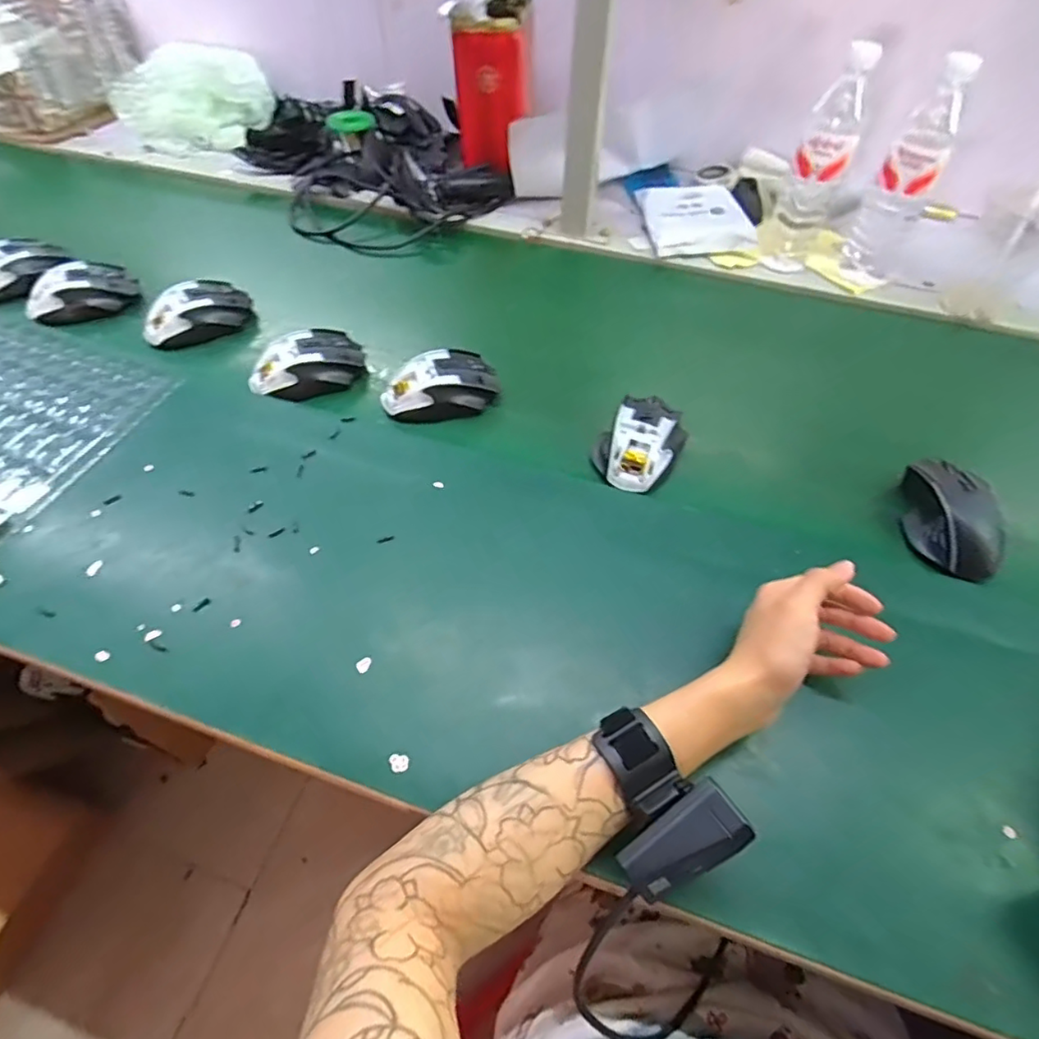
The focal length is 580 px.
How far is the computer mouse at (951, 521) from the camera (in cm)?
50.3
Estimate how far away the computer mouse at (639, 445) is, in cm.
54.7
